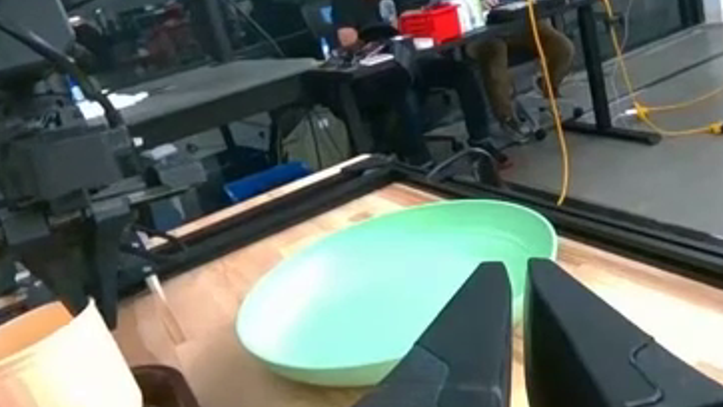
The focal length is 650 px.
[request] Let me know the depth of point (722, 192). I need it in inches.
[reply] 92.8 in
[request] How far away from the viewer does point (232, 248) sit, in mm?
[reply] 780 mm
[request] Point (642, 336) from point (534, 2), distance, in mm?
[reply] 2918 mm
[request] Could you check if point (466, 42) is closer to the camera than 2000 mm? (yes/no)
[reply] No
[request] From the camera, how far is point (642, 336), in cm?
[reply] 7.3 cm
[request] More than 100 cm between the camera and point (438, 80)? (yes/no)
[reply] Yes
